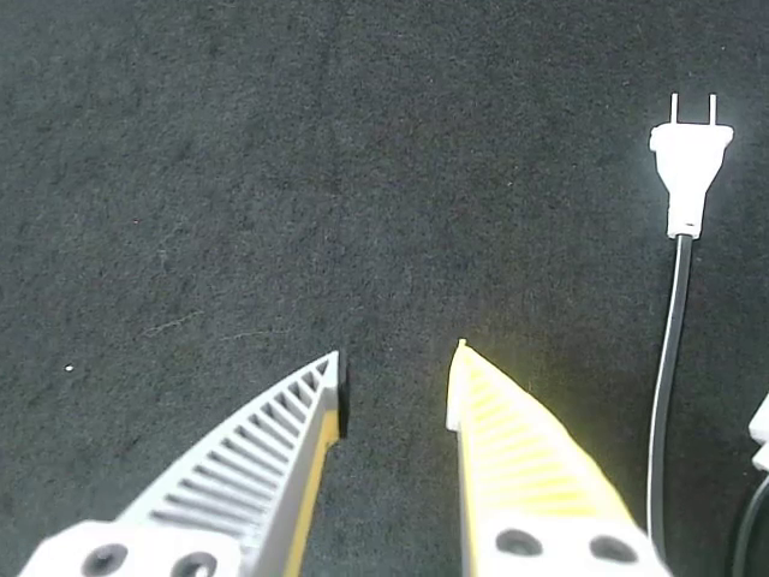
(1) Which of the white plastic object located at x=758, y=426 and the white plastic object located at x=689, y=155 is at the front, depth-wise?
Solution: the white plastic object located at x=758, y=426
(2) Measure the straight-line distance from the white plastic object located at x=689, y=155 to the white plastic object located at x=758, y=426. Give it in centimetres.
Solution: 9.0 cm
